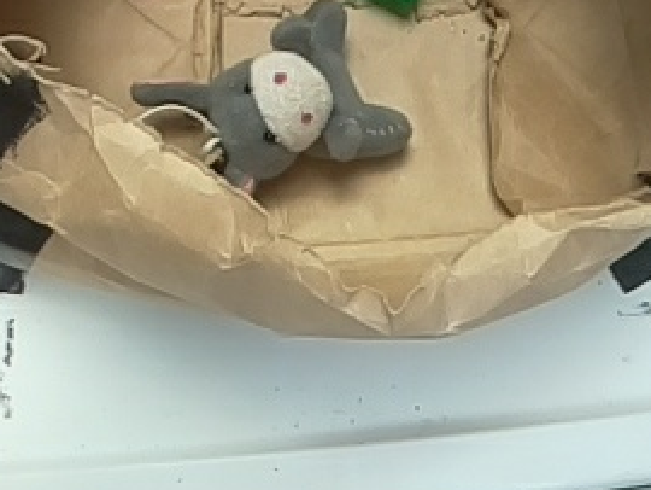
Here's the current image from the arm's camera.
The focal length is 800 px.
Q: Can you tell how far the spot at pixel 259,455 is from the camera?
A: That's 27.6 centimeters.
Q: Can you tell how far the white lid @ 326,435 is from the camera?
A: That's 27.9 centimeters.
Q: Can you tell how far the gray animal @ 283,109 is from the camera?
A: That's 25.4 centimeters.
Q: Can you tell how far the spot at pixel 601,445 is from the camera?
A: That's 28.3 centimeters.
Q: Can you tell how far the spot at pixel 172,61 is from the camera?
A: That's 29.6 centimeters.
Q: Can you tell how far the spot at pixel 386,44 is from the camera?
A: That's 30.6 centimeters.
